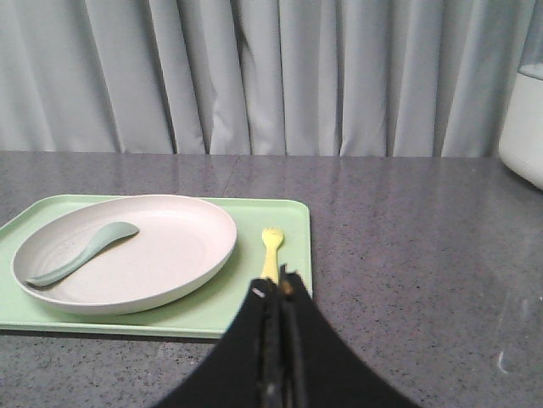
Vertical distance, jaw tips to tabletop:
18.0 cm
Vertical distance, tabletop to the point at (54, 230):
2.4 cm
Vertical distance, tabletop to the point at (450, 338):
0.0 cm
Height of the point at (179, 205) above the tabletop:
2.4 cm
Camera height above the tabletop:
25.6 cm
